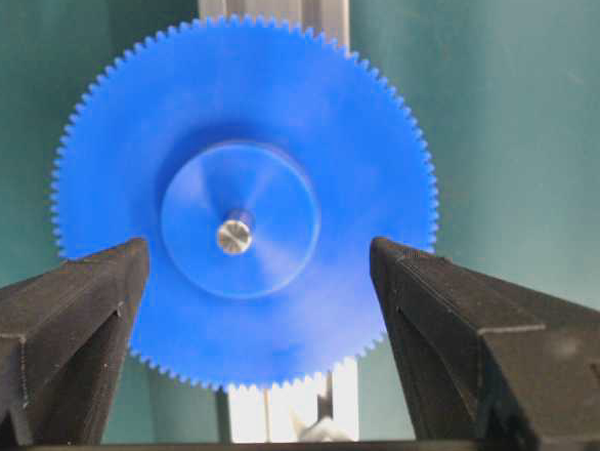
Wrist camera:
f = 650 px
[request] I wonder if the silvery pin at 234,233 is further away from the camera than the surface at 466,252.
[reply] no
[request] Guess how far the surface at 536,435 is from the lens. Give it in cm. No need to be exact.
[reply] 8 cm
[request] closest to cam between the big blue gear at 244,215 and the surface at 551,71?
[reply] the big blue gear at 244,215
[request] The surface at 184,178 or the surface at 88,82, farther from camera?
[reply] the surface at 88,82
